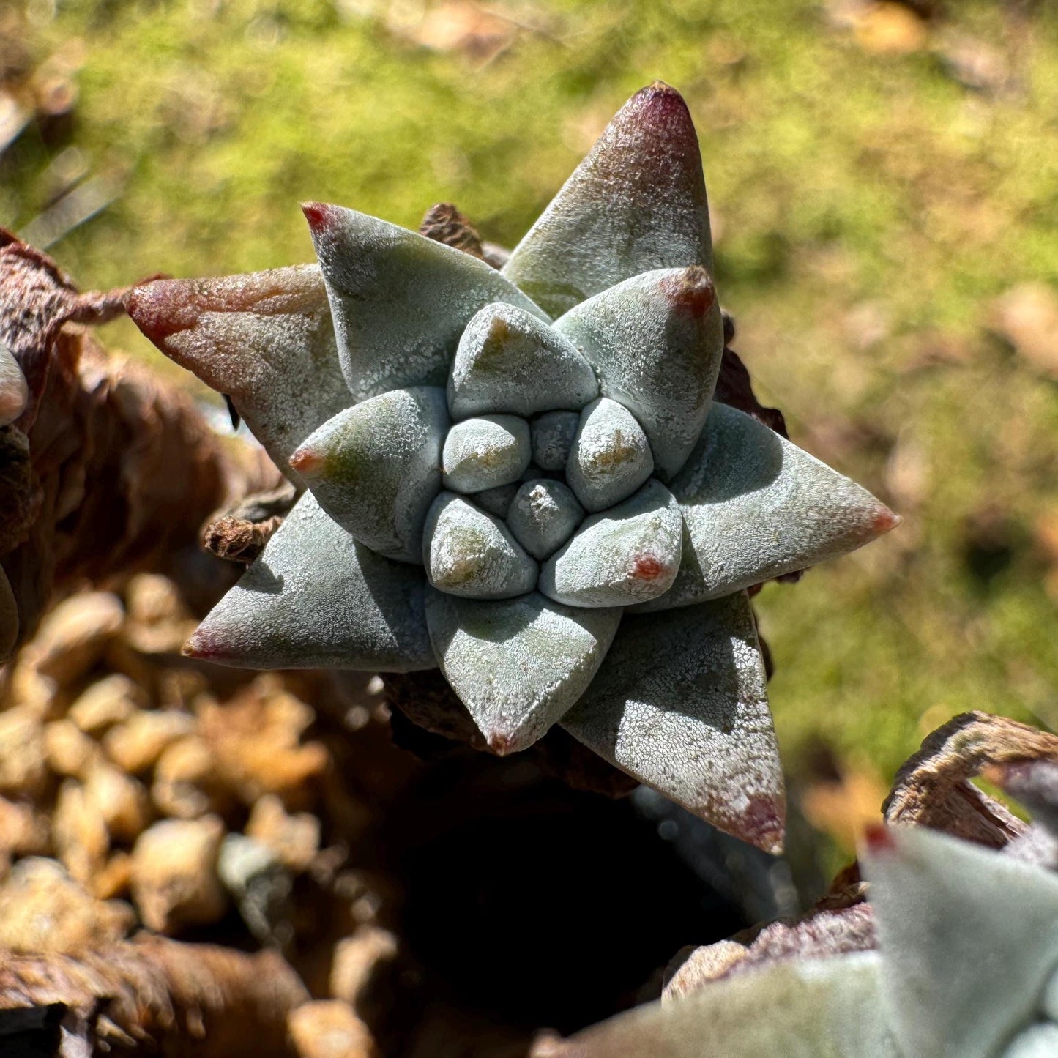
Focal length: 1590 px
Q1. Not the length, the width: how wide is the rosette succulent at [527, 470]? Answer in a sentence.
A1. I'd put it at 5 cm.

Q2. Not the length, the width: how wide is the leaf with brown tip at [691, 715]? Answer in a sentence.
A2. I'd put it at 1 cm.

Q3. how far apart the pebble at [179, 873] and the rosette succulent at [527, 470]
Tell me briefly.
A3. About 5 cm apart.

